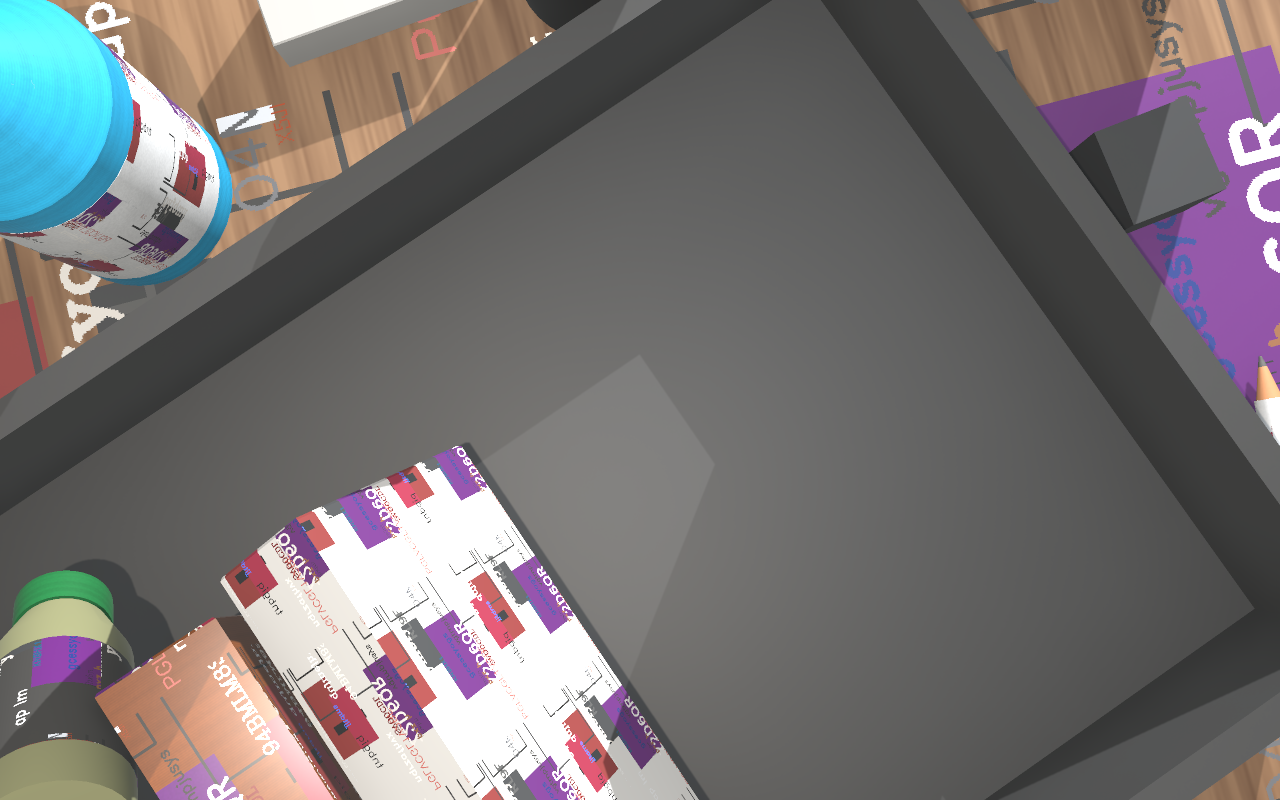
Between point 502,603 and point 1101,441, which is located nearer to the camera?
point 502,603

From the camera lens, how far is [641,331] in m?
0.465

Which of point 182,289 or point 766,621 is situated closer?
point 182,289

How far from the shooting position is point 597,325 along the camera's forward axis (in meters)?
0.465

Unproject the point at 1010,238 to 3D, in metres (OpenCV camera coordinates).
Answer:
(0.130, -0.057, 0.451)

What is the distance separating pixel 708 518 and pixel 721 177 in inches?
4.87

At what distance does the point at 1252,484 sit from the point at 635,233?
22.1 cm

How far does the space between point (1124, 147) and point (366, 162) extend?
25.3cm

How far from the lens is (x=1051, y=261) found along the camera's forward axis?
431 mm

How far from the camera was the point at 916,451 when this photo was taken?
46.2cm

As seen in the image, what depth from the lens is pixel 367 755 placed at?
0.372 metres

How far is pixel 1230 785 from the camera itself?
45.6 cm

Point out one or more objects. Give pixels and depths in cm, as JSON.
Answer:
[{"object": "bottle", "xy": [61, 693], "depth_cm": 36.4}]

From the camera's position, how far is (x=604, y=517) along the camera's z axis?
460 millimetres

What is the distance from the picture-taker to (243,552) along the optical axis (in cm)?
45.9

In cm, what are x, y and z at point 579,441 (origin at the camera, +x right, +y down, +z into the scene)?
(-2.2, 1.5, 46.2)

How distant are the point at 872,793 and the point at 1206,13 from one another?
31.0cm

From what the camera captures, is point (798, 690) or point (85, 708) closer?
point (85, 708)
